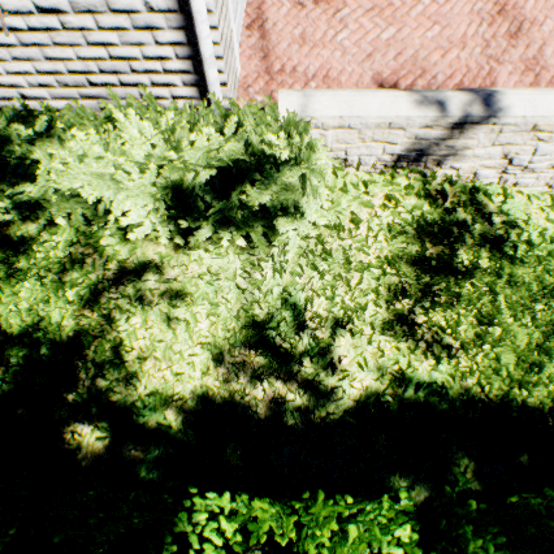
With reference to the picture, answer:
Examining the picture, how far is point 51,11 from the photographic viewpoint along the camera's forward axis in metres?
2.93

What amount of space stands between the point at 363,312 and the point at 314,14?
3.99 metres

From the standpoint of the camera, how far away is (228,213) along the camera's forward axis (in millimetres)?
3351

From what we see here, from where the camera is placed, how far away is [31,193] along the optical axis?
133 inches

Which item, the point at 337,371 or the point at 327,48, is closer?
the point at 337,371

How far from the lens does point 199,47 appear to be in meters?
2.98

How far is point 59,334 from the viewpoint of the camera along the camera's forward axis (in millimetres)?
3401

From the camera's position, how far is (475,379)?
3.51m

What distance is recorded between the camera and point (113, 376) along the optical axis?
356 cm

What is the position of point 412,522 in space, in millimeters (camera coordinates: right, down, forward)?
(585, 1048, 1800)

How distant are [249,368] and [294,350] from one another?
0.41 meters

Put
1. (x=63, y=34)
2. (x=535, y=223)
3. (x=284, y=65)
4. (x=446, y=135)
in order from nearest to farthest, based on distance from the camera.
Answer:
(x=63, y=34)
(x=446, y=135)
(x=535, y=223)
(x=284, y=65)

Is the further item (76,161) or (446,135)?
(446,135)

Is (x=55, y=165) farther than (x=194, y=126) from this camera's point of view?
No

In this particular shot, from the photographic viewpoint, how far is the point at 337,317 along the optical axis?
3545mm

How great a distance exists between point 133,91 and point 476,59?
12.6ft

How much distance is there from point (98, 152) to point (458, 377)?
3.43 meters

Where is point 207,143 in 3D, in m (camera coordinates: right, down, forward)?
(-0.54, -1.04, 3.22)

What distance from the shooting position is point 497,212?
4.00 m

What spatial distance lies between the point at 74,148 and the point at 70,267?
0.97 m

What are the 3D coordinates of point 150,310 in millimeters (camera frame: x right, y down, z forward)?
(-1066, 274, 3556)

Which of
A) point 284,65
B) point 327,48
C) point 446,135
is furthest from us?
point 327,48

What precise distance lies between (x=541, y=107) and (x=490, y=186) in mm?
902
